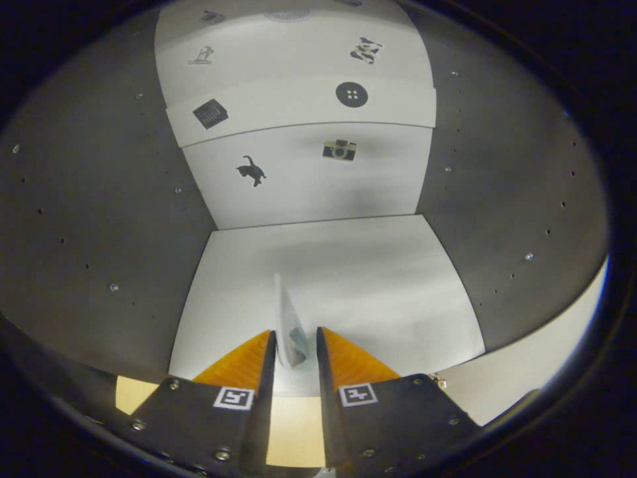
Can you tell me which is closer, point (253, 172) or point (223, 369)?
point (223, 369)

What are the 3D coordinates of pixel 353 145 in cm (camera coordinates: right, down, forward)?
(4.8, -14.1, 25.9)

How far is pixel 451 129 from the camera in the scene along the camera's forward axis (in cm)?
20.2

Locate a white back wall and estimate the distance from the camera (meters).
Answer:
(311,192), 0.308 meters

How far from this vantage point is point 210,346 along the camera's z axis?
17.8 cm

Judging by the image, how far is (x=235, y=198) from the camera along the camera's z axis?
0.30 metres

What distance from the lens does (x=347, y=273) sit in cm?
24.7

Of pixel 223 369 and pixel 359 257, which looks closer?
pixel 223 369

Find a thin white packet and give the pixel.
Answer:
(288, 325)

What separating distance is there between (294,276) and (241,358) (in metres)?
0.15

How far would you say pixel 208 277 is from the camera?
250 mm

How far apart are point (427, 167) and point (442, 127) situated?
0.264ft

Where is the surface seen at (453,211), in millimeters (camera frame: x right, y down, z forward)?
(178, -43, 244)

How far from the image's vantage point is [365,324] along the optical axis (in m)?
0.20

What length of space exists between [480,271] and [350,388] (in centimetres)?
21.0

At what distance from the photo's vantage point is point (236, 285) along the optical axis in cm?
24.1

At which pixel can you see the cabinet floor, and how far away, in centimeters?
(371, 279), 23.9 centimeters

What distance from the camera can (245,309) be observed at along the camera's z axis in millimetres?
214

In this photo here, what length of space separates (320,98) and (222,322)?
0.32m

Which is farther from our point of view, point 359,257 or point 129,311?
point 359,257
